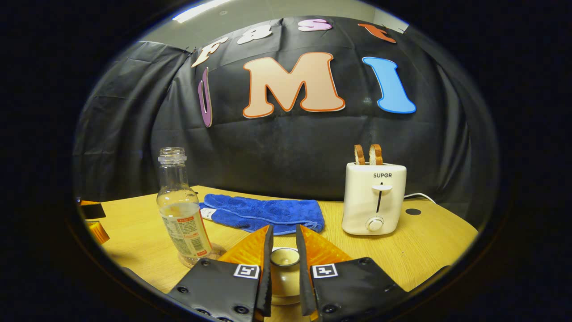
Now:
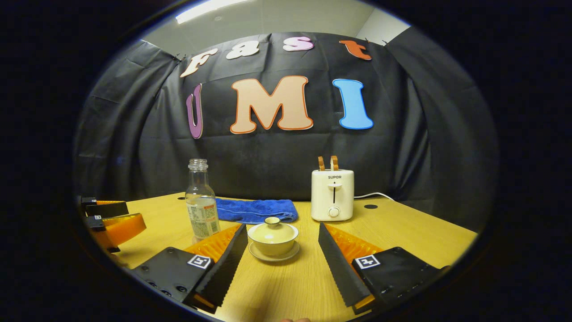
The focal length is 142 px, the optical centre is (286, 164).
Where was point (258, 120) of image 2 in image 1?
[277, 101]
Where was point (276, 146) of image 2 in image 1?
[300, 131]
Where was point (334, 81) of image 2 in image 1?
[364, 59]
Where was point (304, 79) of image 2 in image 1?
[329, 56]
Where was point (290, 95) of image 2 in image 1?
[313, 72]
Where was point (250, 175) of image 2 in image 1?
[268, 169]
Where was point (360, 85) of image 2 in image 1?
[393, 64]
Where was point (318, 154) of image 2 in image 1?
[354, 142]
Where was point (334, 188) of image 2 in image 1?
[380, 192]
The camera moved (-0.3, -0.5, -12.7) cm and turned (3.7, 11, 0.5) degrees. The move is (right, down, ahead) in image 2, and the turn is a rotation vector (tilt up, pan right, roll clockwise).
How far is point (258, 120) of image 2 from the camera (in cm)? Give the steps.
In image 1: (277, 101)
Lens distortion: too large to triangulate
Estimated depth ≈ 59.4 cm
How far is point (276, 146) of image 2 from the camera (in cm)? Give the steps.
In image 1: (300, 131)
Lens distortion: small
Corrected for the turn = (300, 131) rotated by (-3.7, -11, -0.5) degrees = (272, 141)
Parallax in y = 141 - 146 = -5 px, too small to triangulate
Estimated depth ≈ 60.5 cm
